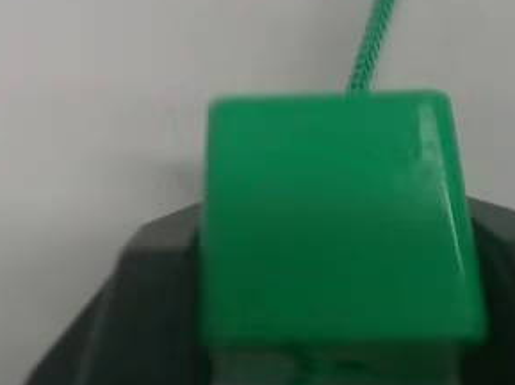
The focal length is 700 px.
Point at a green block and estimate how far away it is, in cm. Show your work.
Location: (339, 248)
Endpoints: (201, 240), (470, 234)
Size in the image = √((470 − 201)² + (240 − 234)²) = 269 px
Physical size ≈ 2.8 cm
Distance from the camera = focal length × physical size ÷ size in the image = 700 × 2.8 ÷ 269 = 7.3 cm
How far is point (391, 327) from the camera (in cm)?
7.0
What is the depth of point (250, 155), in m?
0.078
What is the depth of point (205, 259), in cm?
7.4
